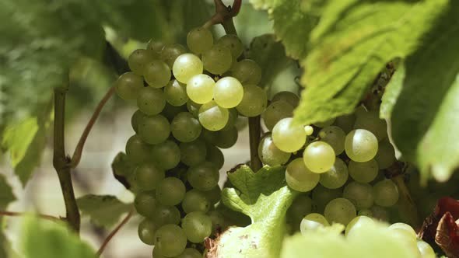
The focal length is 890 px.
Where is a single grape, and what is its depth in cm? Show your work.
Pixel: (288, 135)
Edges: (276, 123), (300, 148)
Size in pixels = sqrt((300 - 276)**2 + (148 - 123)**2) = 35 px
Real size ~ 1.3 cm
Depth = focal length * real size / size in pixels = 890 * 1.3 / 35 = 33.1 cm
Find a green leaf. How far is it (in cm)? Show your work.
Pixel: (103, 209)
Edges: (78, 204), (127, 211)
Size in pixels = sqrt((127 - 78)**2 + (211 - 204)**2) = 49 px
Real size ~ 2.8 cm
Depth = focal length * real size / size in pixels = 890 * 2.8 / 49 = 50.9 cm
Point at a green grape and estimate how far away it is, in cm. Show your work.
Pixel: (300, 176)
Edges: (288, 165), (313, 188)
Size in pixels = sqrt((313 - 288)**2 + (188 - 165)**2) = 34 px
Real size ~ 1.4 cm
Depth = focal length * real size / size in pixels = 890 * 1.4 / 34 = 36.6 cm
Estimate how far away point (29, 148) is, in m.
0.44
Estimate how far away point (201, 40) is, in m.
0.38
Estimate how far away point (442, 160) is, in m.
0.30
